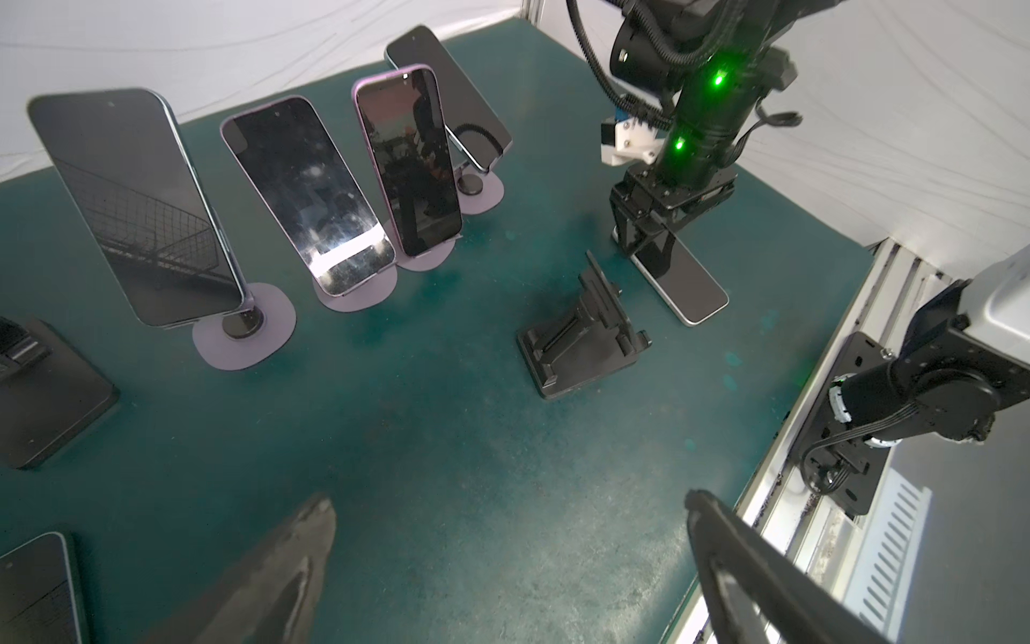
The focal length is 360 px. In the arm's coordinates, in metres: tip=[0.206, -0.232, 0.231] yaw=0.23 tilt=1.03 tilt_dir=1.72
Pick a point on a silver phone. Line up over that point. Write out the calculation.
Silver phone: at (109, 135)
Where the gripper would land: (466, 540)
Offset right in the picture ≈ -0.246 m
Offset up in the picture ≈ 0.205 m
Picture right, in the arm's axes = (cos(yaw), sin(yaw)) = (cos(0.23), sin(0.23)) = (0.974, 0.228)
Picture up, in the arm's axes = (-sin(yaw), cos(yaw)) = (-0.228, 0.974)
Move = offset right × picture right + offset up × picture up = -0.246 × (0.974, 0.228) + 0.205 × (-0.228, 0.974) = (-0.286, 0.144) m
Goal = tip + move = (0.206, -0.232) + (-0.286, 0.144) = (-0.080, -0.088) m
Distance to move = √((-0.286)² + 0.144²) = 0.320 m
Lined up before moving (within 0.02 m)? 0.320 ≥ 0.02, so no
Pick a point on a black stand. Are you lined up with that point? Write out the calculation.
Black stand: at (588, 354)
Where the gripper would land: (466, 540)
Offset right in the picture ≈ 0.116 m
Offset up in the picture ≈ 0.153 m
Picture right, in the arm's axes = (cos(yaw), sin(yaw)) = (cos(0.23), sin(0.23)) = (0.974, 0.228)
Picture up, in the arm's axes = (-sin(yaw), cos(yaw)) = (-0.228, 0.974)
Move = offset right × picture right + offset up × picture up = 0.116 × (0.974, 0.228) + 0.153 × (-0.228, 0.974) = (0.078, 0.175) m
Goal = tip + move = (0.206, -0.232) + (0.078, 0.175) = (0.284, -0.057) m
Distance to move = √(0.078² + 0.175²) = 0.192 m
Lined up (within 0.02 m)? 0.192 ≥ 0.02, so no
